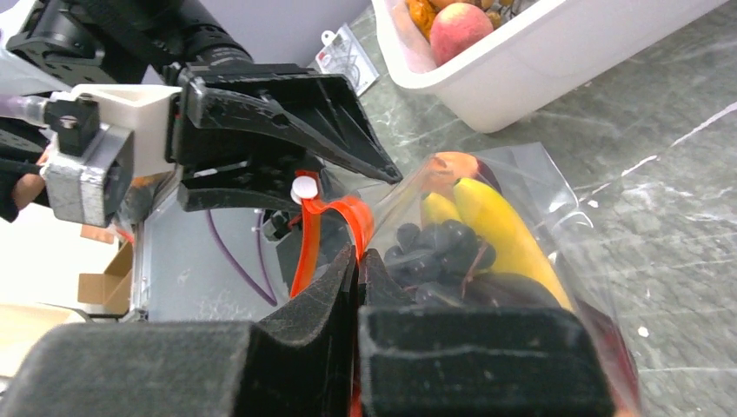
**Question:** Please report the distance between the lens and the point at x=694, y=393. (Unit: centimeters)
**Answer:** 26.1

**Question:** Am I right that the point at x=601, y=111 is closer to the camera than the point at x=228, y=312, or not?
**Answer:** Yes

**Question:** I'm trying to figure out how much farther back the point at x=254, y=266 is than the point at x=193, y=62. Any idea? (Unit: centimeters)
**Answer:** 36.1

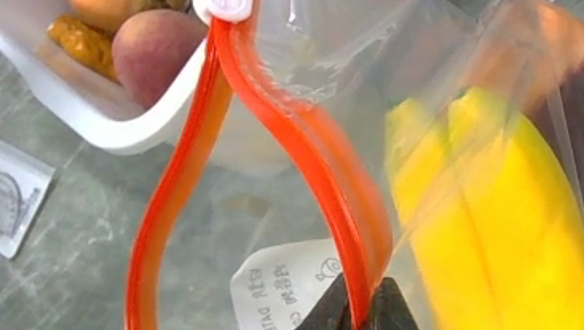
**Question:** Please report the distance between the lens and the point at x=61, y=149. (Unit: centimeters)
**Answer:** 61.4

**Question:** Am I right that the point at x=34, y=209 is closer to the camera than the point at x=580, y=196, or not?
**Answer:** No

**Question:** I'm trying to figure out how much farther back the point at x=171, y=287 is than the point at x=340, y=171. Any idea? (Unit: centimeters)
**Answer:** 36.1

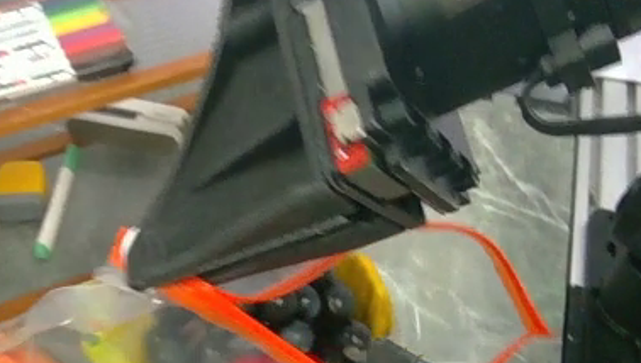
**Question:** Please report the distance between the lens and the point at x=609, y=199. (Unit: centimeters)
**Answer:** 66.5

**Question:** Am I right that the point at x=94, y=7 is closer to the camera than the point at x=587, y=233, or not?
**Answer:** Yes

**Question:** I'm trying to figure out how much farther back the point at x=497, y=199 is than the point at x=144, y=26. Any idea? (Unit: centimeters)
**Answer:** 12.0

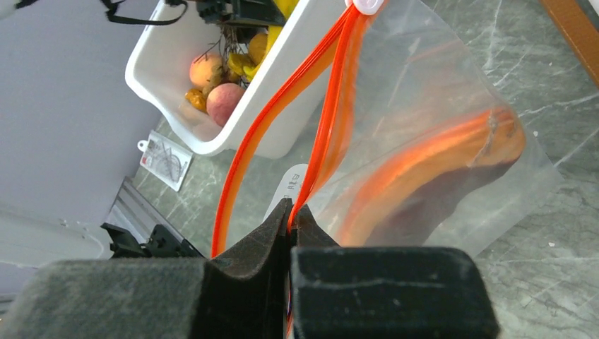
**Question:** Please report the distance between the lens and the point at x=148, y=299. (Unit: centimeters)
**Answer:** 3.0

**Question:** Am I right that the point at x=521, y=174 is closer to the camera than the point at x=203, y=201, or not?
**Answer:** Yes

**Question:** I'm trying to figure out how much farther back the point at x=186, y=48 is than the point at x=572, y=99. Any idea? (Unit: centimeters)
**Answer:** 25.0

